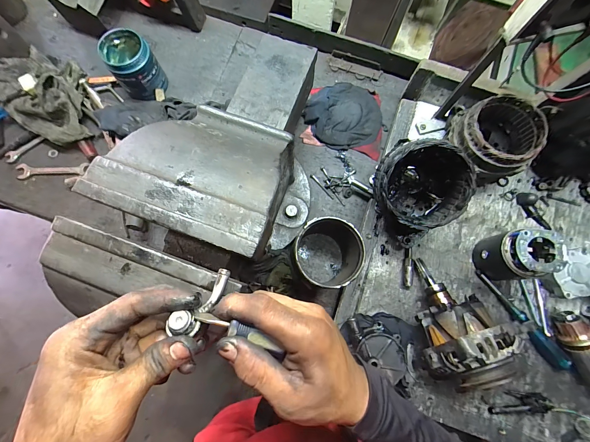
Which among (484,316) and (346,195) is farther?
(346,195)

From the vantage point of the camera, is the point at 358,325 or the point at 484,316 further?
the point at 358,325

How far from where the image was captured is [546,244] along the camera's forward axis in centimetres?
40.1

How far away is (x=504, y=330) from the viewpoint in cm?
35.2

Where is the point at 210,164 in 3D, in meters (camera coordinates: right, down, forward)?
(-0.094, -0.063, 0.295)

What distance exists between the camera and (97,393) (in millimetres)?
169

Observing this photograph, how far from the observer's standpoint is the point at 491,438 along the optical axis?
17.24 inches

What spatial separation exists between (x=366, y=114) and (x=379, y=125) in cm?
3.6

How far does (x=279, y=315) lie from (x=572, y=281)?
56.2 centimetres

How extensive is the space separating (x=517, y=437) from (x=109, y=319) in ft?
2.036

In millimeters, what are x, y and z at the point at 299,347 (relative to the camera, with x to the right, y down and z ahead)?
(3, 89, 186)

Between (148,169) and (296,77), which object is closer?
(148,169)

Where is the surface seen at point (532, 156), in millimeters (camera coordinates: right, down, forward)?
(370, -101, 414)

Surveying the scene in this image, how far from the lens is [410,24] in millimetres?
746

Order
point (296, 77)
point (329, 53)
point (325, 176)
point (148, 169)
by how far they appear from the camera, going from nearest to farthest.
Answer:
point (148, 169)
point (296, 77)
point (325, 176)
point (329, 53)

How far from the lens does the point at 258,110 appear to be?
42.7 centimetres

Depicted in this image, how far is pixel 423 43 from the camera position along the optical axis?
28.65 inches

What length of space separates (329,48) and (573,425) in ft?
2.764

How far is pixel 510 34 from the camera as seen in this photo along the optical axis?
1.012 ft

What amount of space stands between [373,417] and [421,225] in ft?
0.875

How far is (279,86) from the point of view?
1.436 ft

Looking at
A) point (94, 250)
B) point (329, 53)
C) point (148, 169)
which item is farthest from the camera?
point (329, 53)

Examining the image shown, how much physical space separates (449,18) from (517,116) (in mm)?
1371
